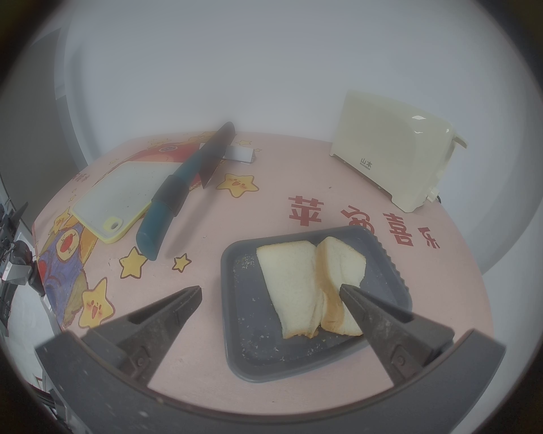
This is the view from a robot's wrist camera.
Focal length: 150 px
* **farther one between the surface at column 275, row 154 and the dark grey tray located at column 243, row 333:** The surface at column 275, row 154.
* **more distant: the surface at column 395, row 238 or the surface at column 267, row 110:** The surface at column 267, row 110.
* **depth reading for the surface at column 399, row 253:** 5.7 inches.
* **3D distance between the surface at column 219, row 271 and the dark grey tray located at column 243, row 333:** 2.3 inches.
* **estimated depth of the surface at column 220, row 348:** 3.2 inches.
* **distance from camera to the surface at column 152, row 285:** 4.3 inches.
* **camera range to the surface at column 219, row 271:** 5.0 inches.
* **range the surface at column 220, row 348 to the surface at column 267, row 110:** 20.6 inches.
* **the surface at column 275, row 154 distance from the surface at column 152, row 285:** 13.3 inches.
